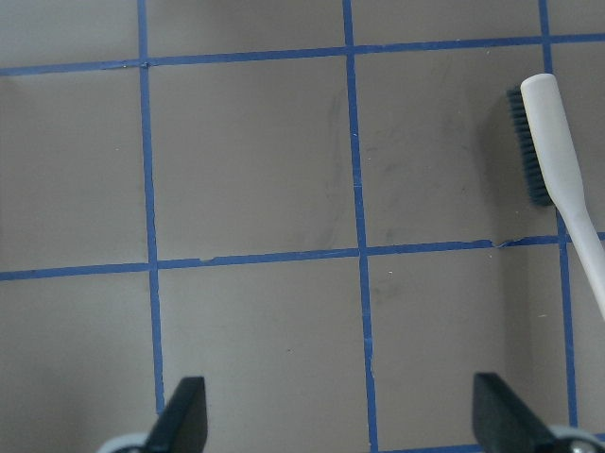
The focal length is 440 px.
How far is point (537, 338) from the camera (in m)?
0.515
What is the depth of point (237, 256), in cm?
51.1
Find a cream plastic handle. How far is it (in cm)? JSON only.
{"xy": [543, 103], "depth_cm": 46.5}
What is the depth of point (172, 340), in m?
0.508
